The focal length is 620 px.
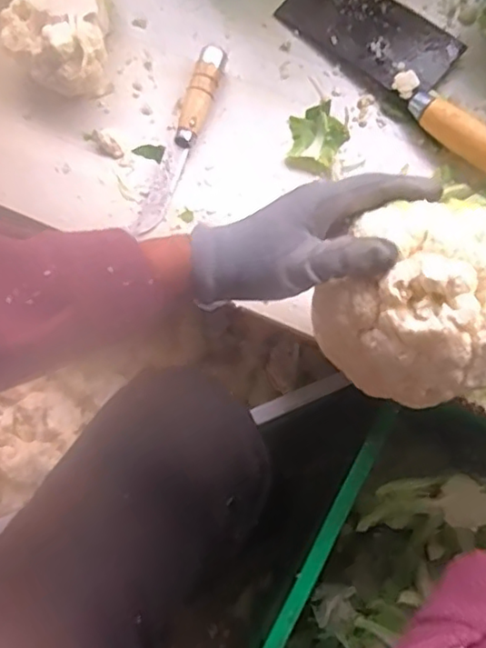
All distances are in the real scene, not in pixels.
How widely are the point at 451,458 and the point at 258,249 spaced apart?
371 millimetres

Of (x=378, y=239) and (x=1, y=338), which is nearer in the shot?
(x=1, y=338)

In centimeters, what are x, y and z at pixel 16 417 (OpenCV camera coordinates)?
(-23.5, 9.7, 63.2)

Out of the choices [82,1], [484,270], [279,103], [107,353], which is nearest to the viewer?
[484,270]

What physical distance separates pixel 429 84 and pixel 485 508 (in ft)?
1.319

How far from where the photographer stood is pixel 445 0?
62.3cm

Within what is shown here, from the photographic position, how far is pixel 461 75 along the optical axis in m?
0.597

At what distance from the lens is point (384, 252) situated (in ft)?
1.246

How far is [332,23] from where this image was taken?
61.0 centimetres

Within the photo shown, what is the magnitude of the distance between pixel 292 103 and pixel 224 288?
0.274 m

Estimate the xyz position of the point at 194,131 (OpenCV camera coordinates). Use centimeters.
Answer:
(-4.4, -17.5, 57.2)

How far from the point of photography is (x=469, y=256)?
378 mm

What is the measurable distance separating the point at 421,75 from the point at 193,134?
0.217 m

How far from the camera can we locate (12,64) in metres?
0.611

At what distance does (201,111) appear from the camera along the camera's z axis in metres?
0.571

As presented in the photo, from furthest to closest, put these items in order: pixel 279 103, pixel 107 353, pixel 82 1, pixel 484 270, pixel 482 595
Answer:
1. pixel 107 353
2. pixel 279 103
3. pixel 82 1
4. pixel 484 270
5. pixel 482 595

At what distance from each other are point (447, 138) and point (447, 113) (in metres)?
0.021

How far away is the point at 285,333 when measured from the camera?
25.18 inches

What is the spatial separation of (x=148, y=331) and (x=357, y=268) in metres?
0.327

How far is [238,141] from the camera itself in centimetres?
58.6

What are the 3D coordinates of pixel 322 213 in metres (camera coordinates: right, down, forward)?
(0.050, -0.070, 0.395)

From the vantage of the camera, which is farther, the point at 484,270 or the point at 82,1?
the point at 82,1

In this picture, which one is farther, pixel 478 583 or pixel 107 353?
pixel 107 353
